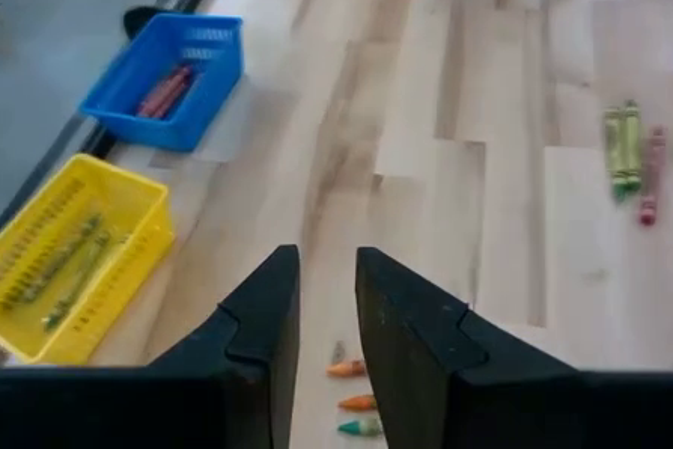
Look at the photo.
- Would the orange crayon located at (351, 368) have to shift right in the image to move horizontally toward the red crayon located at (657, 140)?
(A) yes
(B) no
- A
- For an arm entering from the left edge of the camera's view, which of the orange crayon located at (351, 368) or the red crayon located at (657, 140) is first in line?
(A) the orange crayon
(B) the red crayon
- A
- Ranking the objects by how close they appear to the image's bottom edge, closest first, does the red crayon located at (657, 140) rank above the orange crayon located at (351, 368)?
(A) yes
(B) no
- B
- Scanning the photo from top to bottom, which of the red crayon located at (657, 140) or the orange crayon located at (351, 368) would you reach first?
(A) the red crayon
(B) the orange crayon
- A
